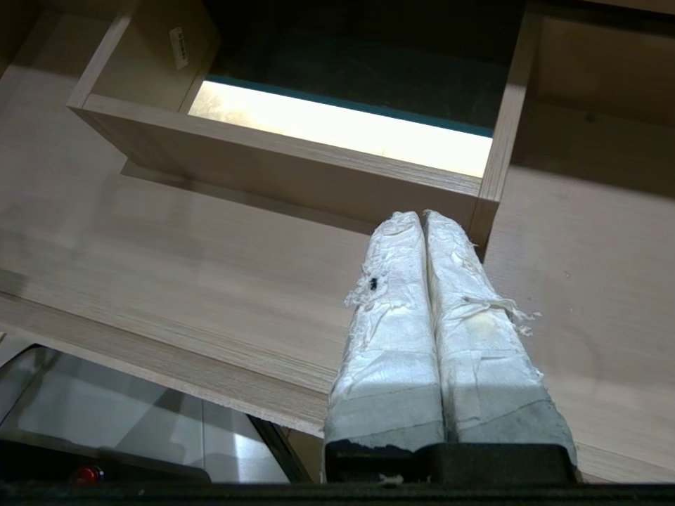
(1) Estimate the distance from the camera to the point at (593, 282). In centimeters, please.
Solution: 43.6
(2) distance from camera to the drawer floor @ (213, 266) in centimeters?
Solution: 50.6
(3) Determine whether the point at (581, 381) is positioned at a distance of less than 60 centimetres from the camera. True or false?
Solution: True
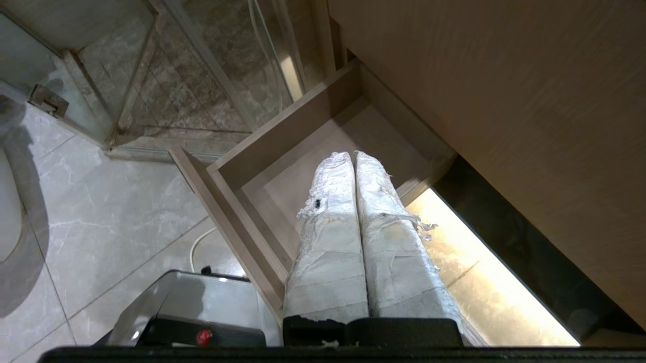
(4) Estimate the distance from the camera to the open drawer @ (283, 152). In centimeters, please.
Solution: 73.5
(5) distance from camera to the point at (406, 83) in centimeters?
Solution: 50.6
(6) Determine whether the point at (232, 32) is positioned at a distance of less than 77 centimetres from the camera. True or false?
Solution: False
